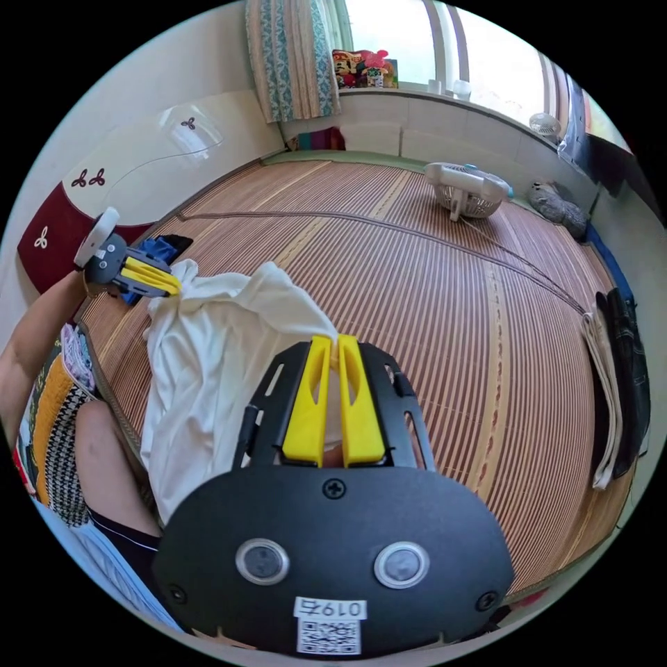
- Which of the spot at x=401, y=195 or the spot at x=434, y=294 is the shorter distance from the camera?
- The spot at x=434, y=294.
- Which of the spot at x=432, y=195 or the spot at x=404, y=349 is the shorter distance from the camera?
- The spot at x=404, y=349.
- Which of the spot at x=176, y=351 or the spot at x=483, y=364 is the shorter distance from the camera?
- The spot at x=483, y=364.
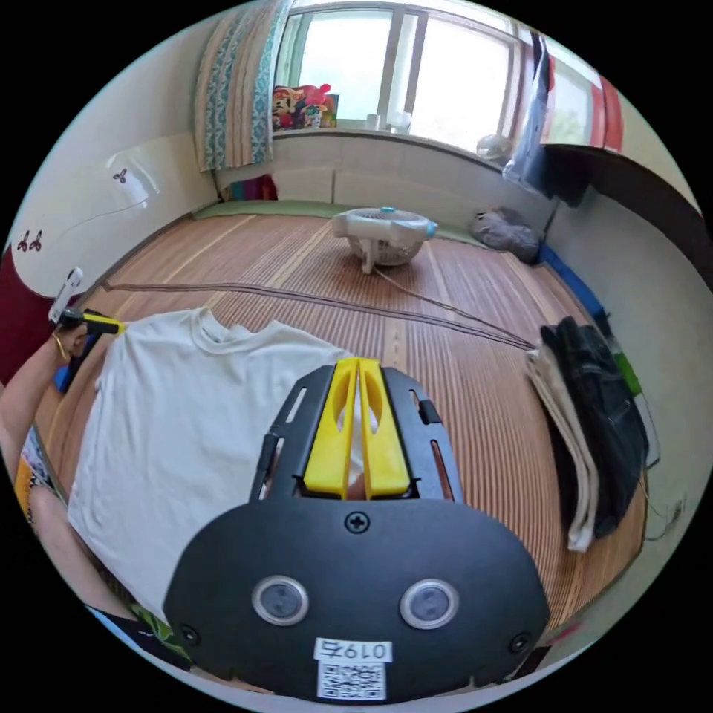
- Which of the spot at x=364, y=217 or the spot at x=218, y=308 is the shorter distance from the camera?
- The spot at x=218, y=308.
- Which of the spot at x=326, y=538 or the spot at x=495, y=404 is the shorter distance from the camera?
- The spot at x=326, y=538.
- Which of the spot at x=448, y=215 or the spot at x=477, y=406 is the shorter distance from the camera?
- The spot at x=477, y=406.
